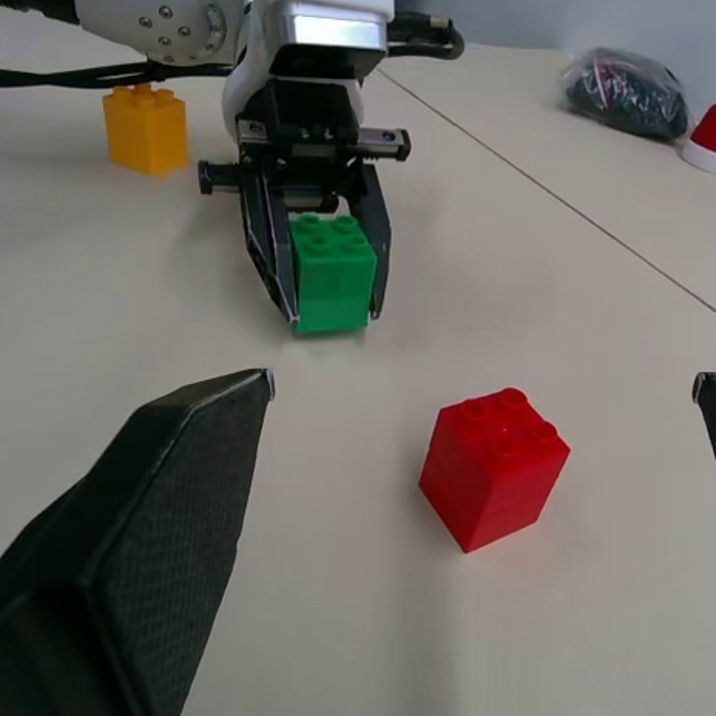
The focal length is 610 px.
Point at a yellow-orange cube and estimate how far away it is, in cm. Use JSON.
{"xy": [144, 127], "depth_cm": 32.4}
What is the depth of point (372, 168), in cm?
28.2
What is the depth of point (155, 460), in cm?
6.4
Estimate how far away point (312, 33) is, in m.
0.209
